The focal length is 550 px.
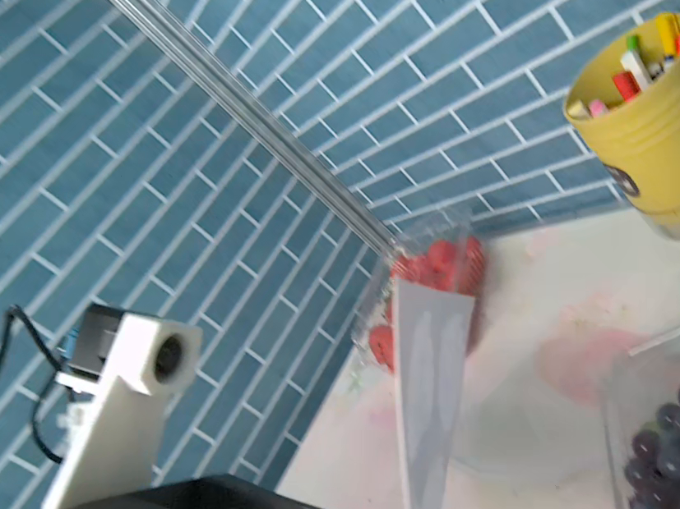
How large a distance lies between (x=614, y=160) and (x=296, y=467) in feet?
1.867

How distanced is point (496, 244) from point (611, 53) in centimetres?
30.0

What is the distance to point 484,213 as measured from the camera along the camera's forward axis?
776 mm

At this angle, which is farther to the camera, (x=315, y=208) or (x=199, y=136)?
(x=315, y=208)

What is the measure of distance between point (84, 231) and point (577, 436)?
64.5 cm

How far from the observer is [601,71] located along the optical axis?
1.589 feet

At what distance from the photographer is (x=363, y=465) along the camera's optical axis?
66.0 centimetres

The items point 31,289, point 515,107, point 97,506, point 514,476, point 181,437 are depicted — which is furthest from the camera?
point 181,437

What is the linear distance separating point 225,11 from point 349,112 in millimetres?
205

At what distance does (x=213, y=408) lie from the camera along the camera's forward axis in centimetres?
82.7

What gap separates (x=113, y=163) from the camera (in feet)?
2.628

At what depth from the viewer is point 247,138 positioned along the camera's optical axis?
897mm

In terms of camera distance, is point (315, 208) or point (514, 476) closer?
point (514, 476)

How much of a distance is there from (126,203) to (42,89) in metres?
0.165

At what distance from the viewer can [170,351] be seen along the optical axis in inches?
9.76

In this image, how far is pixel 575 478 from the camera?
0.426 metres

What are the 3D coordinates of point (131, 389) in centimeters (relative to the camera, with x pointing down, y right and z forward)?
(5.2, -8.4, 24.3)

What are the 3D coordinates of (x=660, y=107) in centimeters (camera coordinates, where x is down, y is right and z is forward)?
(-10.6, 24.7, 39.8)

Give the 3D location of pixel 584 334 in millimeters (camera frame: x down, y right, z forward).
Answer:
(72, 237, 508)

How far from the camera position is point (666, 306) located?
452 millimetres

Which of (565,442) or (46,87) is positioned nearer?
(565,442)

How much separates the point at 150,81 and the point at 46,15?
14.0 centimetres

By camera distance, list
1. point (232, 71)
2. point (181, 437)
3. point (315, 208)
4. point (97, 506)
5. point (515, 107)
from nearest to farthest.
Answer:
point (97, 506), point (515, 107), point (181, 437), point (232, 71), point (315, 208)
